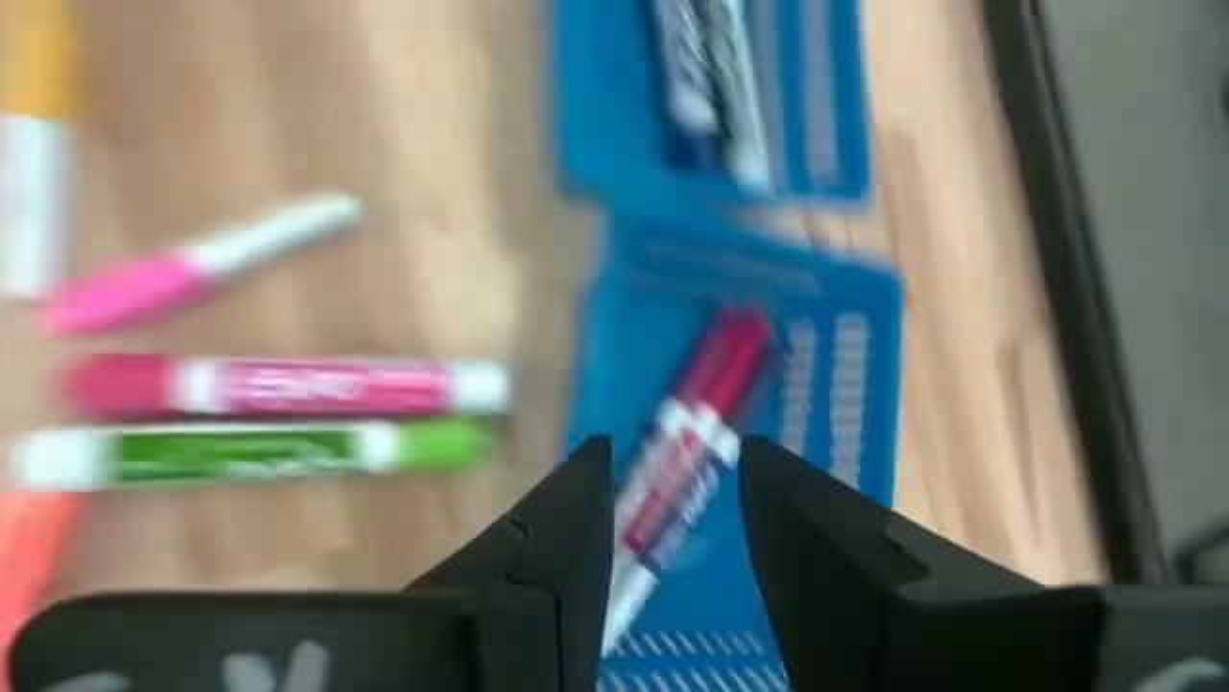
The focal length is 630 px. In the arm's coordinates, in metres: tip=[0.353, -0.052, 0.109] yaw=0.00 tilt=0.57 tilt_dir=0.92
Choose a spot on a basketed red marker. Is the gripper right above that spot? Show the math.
Basketed red marker: pixel (682, 452)
Where the gripper would land: (523, 430)
Offset right in the image ≈ 0.056 m
Offset up in the image ≈ -0.008 m
Image right, in the arm's axes = (cos(yaw), sin(yaw)) = (cos(0.00), sin(0.00)) = (1.000, 0.000)
Image up, in the arm's axes = (-sin(yaw), cos(yaw)) = (0.000, 1.000)
Move = offset right × image right + offset up × image up = 0.056 × (1.000, 0.000) + (-0.008) × (0.000, 1.000) = (0.056, -0.008) m
Target = tip + move = (0.353, -0.052) + (0.056, -0.008) = (0.409, -0.060) m
Length of the move = √(0.056² + (-0.008)²) = 0.057 m
Lined up (within 0.02 m)? 0.057 ≥ 0.02, so no
